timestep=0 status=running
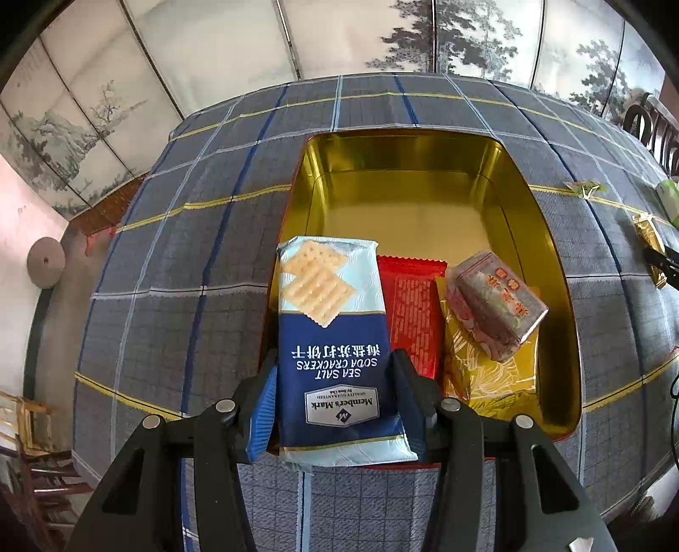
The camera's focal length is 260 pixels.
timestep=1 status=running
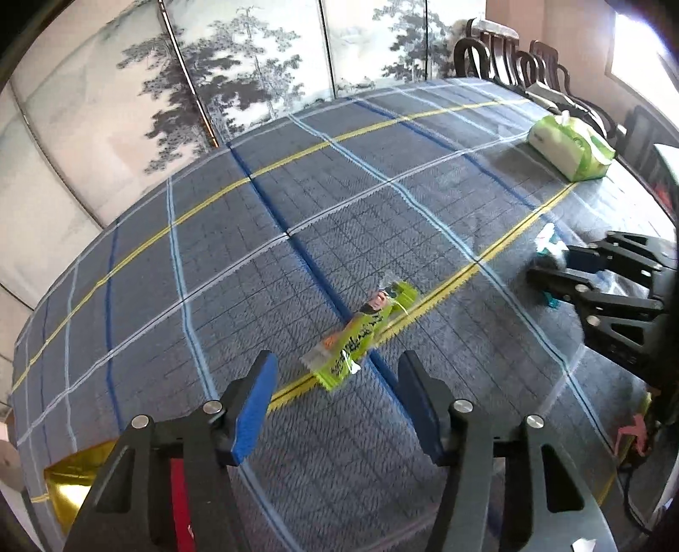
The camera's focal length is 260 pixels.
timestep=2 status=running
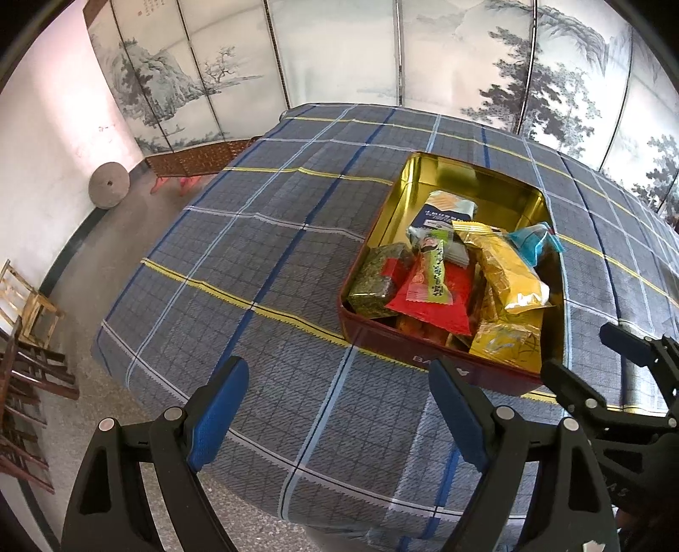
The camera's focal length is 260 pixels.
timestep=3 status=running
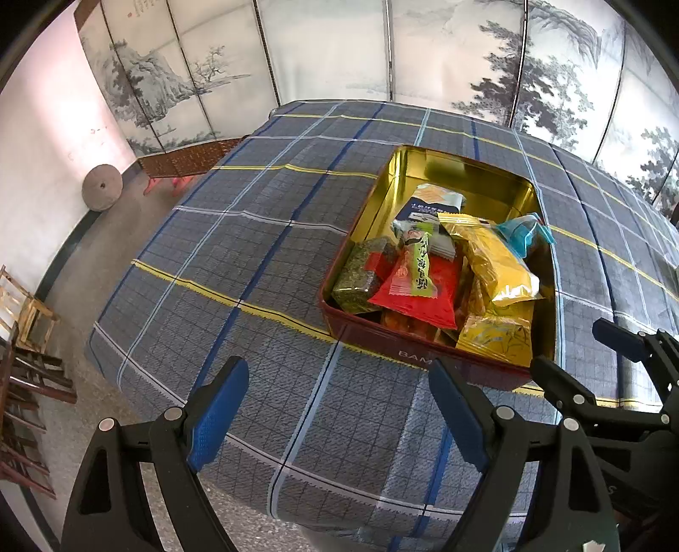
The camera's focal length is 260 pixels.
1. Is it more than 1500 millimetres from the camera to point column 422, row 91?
no
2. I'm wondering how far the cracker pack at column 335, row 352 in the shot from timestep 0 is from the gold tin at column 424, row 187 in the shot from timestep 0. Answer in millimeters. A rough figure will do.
183 millimetres
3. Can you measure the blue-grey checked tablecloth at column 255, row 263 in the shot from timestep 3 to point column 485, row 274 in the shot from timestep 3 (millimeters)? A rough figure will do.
214 millimetres
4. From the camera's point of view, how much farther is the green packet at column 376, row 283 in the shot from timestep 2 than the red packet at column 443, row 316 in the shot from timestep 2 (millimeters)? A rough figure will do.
32 millimetres
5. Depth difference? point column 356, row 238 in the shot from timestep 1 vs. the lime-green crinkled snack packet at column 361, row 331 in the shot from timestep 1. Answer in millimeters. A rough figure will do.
53 millimetres
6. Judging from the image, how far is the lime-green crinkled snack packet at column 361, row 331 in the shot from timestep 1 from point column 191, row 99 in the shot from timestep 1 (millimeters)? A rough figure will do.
795 millimetres
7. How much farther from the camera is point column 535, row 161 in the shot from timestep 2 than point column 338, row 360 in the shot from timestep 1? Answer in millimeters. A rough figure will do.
215 millimetres
